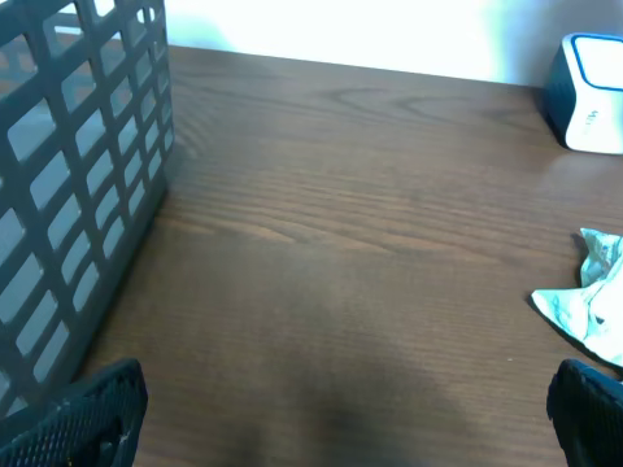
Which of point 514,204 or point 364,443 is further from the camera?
point 514,204

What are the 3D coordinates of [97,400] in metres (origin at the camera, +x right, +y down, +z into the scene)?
(-0.042, 0.033, 0.086)

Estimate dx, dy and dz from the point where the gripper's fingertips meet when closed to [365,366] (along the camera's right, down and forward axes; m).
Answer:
(0.025, 0.044, 0.151)

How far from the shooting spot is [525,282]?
296 millimetres

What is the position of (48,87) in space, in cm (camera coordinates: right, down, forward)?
(-10.7, -6.0, 17.9)

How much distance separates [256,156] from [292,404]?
0.770 feet

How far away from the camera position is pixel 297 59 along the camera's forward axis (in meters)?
0.562

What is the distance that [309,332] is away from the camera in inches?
10.26

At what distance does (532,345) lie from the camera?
25.8 centimetres

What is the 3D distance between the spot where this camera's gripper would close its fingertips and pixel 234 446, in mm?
145

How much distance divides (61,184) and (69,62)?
0.054 m

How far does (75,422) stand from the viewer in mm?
79

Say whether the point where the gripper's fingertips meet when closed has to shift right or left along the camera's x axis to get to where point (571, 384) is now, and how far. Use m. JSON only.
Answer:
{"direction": "right", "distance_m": 0.047}

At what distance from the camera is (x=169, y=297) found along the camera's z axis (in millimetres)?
276

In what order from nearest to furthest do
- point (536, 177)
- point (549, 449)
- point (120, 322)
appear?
point (549, 449)
point (120, 322)
point (536, 177)

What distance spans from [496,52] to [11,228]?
547 mm

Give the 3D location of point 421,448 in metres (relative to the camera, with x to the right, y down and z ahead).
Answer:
(0.057, 0.111, 0.213)

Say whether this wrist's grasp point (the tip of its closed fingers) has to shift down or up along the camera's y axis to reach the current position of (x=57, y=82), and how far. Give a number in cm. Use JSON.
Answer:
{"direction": "up", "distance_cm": 9.8}

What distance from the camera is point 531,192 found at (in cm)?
37.3

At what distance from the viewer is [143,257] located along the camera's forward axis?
0.300 meters

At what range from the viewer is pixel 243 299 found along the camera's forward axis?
278 millimetres

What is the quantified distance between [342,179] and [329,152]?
43 mm

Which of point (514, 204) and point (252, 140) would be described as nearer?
point (514, 204)

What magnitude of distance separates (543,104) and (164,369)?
50.5cm

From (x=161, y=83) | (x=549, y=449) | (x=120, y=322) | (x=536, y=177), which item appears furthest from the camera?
(x=536, y=177)

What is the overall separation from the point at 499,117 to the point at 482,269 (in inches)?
10.04

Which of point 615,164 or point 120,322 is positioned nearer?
point 120,322
